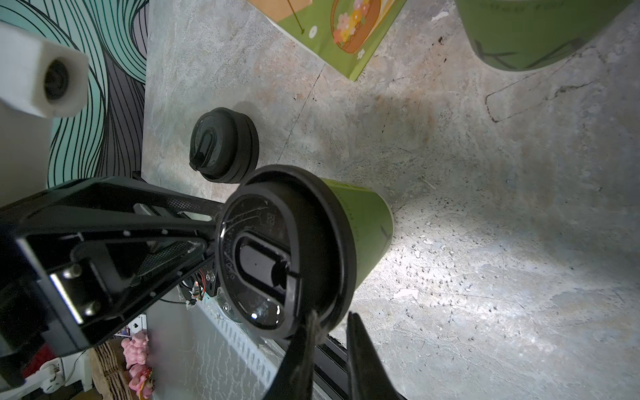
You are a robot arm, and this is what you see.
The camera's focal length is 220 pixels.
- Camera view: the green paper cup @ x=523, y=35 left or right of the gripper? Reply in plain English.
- Relative to the gripper, the green paper cup @ x=523, y=35 is on the right.
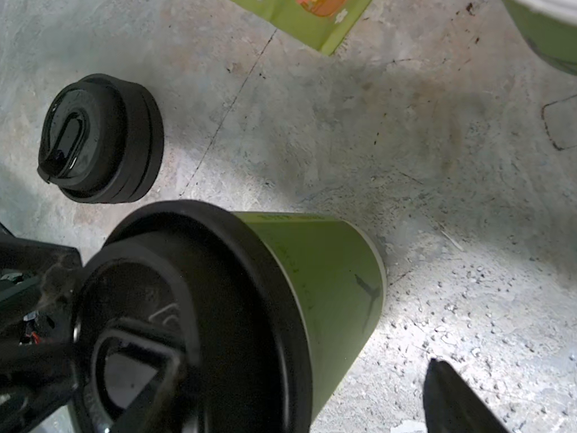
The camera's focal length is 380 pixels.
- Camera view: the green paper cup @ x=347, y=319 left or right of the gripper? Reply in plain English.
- Relative to the gripper, the green paper cup @ x=347, y=319 is on the right.
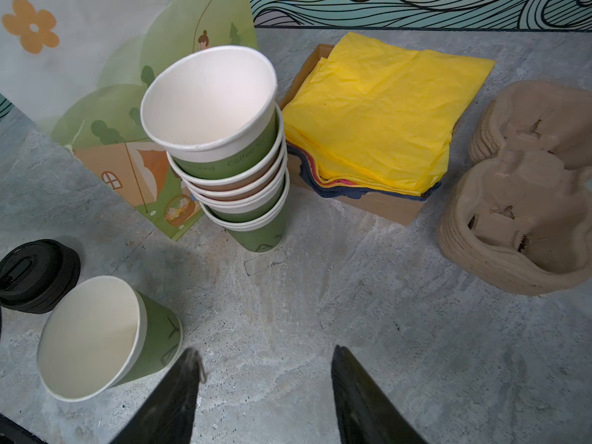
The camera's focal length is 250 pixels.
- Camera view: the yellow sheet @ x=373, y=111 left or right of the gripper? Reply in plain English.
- Relative to the gripper, the yellow sheet @ x=373, y=111 is on the right.
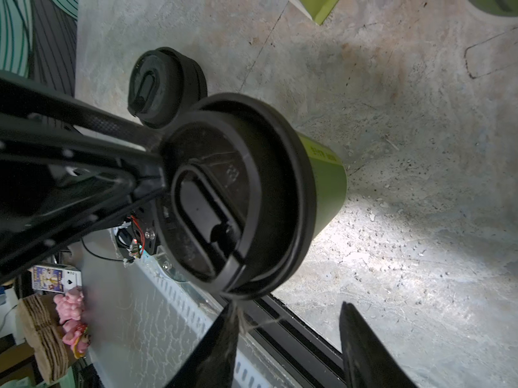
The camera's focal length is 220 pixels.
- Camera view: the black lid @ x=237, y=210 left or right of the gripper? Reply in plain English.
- Relative to the gripper, the black lid @ x=237, y=210 is on the left.
